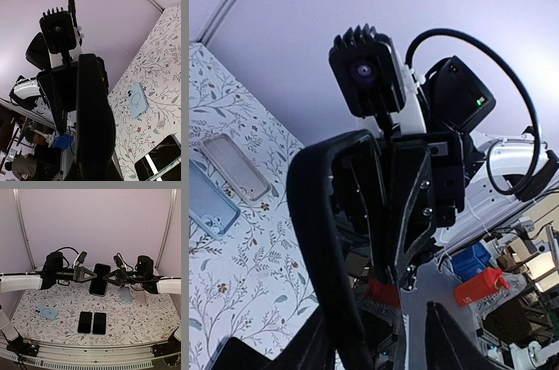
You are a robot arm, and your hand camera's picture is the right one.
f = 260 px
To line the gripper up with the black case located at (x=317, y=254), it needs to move 17 mm to the left.
